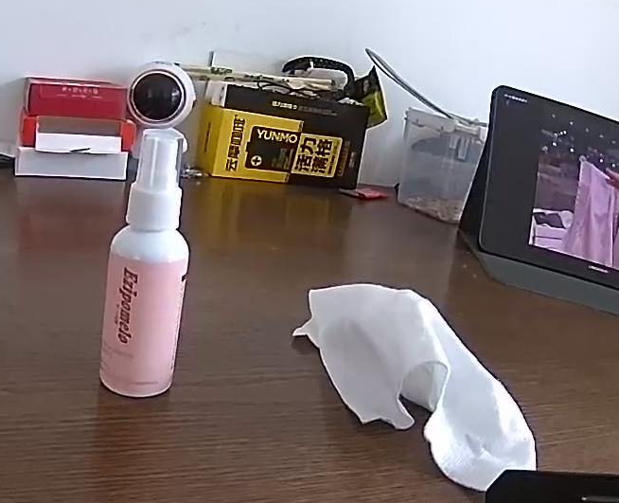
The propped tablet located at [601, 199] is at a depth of 0.74m.
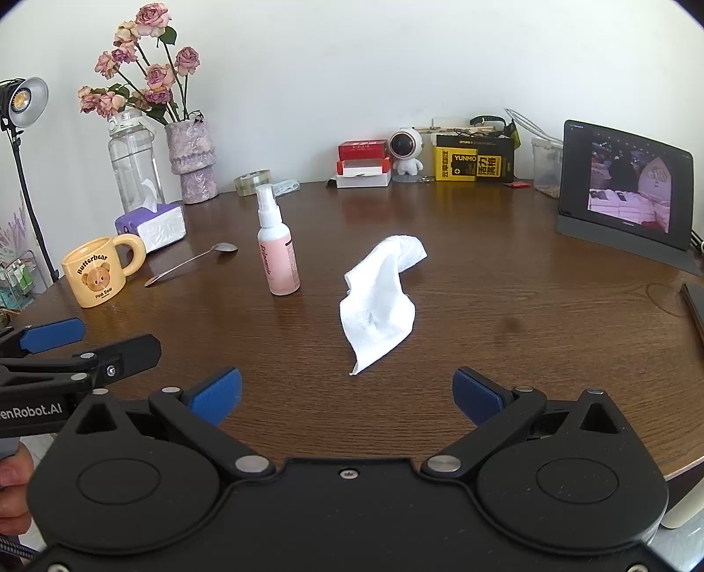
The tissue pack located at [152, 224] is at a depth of 0.49m.
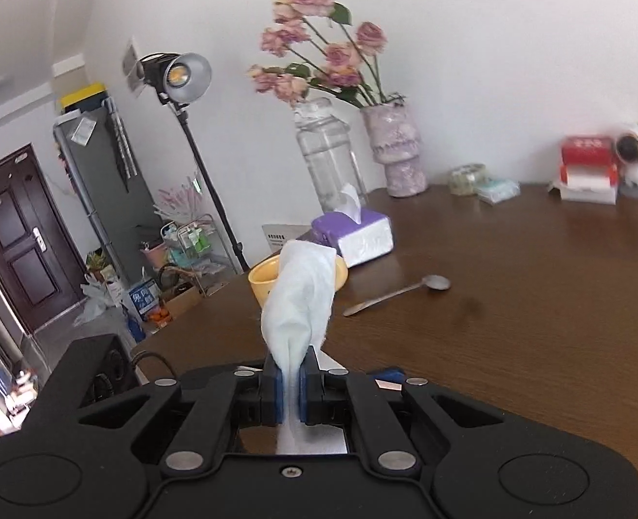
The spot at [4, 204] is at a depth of 2.83m.
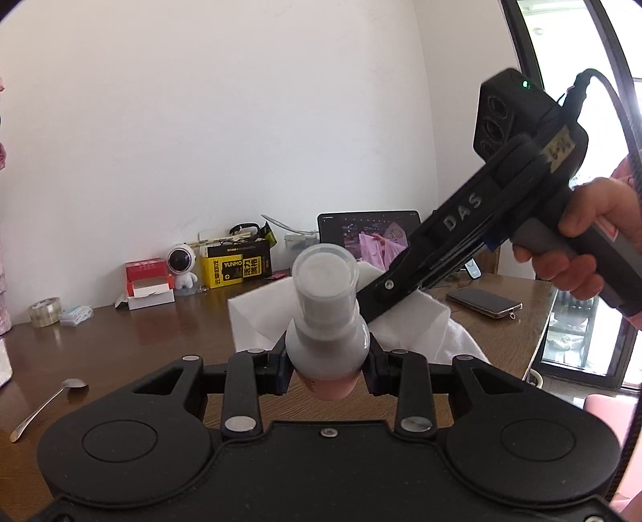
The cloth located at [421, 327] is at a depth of 0.17m.
